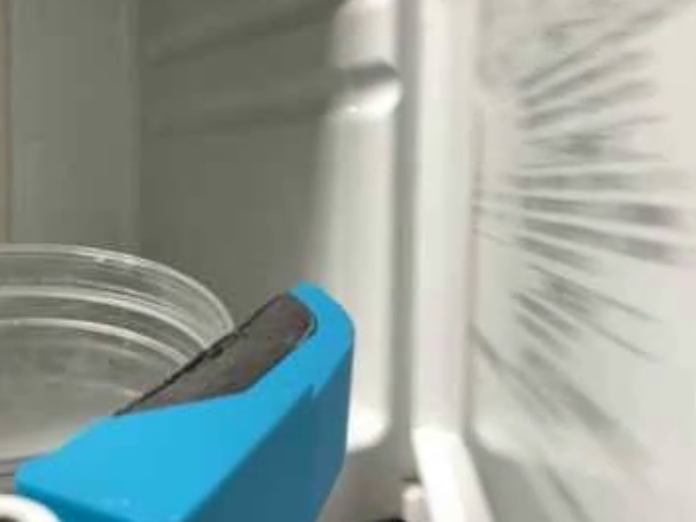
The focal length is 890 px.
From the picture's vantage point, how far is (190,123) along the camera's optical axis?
0.489 m

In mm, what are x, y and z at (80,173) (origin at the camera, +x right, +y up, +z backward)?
(-165, 54, -537)

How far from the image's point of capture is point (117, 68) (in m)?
0.542

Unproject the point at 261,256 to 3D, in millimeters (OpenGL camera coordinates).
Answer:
(-41, 2, -427)

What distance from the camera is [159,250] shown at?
1.749 ft

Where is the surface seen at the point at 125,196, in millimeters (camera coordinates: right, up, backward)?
(-141, 41, -554)

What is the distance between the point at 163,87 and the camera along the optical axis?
51.8 centimetres

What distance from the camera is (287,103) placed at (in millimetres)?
400

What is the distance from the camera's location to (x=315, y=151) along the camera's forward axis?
1.254 feet

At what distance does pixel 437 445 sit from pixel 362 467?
0.044m

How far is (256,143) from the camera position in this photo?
0.428 metres

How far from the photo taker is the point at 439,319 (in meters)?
0.313

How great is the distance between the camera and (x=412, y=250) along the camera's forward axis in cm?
33.0
